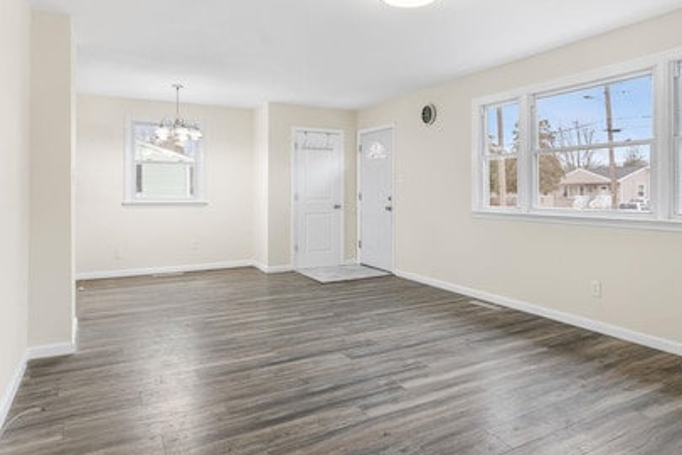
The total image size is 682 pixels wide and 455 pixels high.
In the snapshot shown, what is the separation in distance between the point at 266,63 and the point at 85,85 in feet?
8.80

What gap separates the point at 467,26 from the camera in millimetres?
3488

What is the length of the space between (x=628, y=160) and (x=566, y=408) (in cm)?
218

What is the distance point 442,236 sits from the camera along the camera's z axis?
5549 mm

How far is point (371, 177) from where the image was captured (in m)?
7.00

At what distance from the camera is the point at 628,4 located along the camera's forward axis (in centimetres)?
297

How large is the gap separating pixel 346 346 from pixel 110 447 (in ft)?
5.66

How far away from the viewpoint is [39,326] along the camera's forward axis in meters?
3.55

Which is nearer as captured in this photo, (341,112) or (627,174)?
(627,174)

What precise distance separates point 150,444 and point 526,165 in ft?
12.4

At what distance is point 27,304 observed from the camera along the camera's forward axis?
11.4ft

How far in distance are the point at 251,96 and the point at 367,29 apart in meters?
3.09

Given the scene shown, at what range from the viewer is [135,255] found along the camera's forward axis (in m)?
6.75

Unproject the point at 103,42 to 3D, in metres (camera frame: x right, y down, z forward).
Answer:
(-2.10, -1.66, 4.16)

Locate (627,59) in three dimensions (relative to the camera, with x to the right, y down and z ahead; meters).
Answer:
(2.32, -1.35, 3.40)

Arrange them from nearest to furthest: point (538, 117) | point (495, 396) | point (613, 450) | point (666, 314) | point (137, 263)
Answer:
point (613, 450) < point (495, 396) < point (666, 314) < point (538, 117) < point (137, 263)

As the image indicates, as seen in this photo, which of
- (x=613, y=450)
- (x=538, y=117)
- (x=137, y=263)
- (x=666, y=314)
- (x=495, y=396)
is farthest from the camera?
(x=137, y=263)

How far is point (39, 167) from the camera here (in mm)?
3422

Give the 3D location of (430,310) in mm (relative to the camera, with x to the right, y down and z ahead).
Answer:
(918, 821, 4580)

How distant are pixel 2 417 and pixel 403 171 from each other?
482cm

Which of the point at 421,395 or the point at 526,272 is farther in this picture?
the point at 526,272

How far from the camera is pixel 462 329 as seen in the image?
13.0 feet
